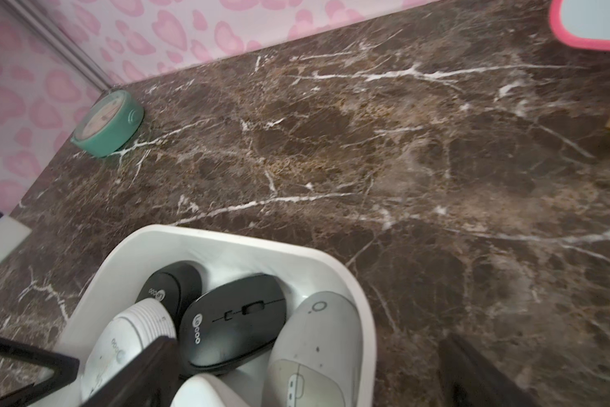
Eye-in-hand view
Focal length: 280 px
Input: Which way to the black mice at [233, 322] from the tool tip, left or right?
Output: left
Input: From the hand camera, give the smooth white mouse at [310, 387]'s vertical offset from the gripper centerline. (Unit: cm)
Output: down: 7.4 centimetres
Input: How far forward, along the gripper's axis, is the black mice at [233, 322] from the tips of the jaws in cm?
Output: 9.0 centimetres
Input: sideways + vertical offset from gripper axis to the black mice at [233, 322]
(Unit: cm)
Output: left: 5.6 centimetres and down: 9.4 centimetres
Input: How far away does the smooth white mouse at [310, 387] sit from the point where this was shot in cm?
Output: 15.7 centimetres
